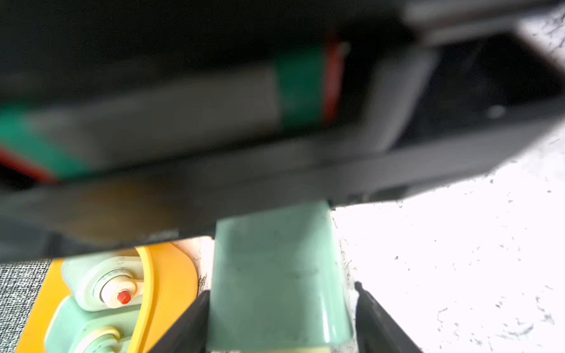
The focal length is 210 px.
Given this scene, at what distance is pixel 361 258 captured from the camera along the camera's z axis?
16.6 cm

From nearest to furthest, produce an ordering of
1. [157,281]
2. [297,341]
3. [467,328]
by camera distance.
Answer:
[297,341] → [467,328] → [157,281]

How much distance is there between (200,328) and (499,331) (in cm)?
16.6

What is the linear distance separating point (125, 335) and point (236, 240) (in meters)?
0.250

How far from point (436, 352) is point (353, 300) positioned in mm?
54

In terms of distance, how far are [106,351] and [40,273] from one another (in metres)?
0.323

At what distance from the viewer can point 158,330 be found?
187mm

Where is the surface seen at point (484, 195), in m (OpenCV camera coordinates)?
(0.135, 0.012, 0.142)

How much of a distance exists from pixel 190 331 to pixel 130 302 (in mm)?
223

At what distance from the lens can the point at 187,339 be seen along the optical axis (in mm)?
68

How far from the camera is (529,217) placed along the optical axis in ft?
0.424

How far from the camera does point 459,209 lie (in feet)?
0.479

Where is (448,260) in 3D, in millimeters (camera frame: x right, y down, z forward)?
(111, 53, 141)

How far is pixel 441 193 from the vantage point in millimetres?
153

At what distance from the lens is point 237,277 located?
0.077 metres

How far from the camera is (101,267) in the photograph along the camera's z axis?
207 millimetres

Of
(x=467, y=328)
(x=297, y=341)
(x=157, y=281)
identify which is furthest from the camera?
(x=157, y=281)

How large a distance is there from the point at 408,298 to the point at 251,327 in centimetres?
12.7

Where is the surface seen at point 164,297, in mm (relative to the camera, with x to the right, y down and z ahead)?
(-108, 104, 191)

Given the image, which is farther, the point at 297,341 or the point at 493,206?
the point at 493,206

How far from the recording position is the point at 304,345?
68mm

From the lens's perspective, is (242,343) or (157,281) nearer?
(242,343)

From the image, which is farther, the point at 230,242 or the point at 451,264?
the point at 451,264
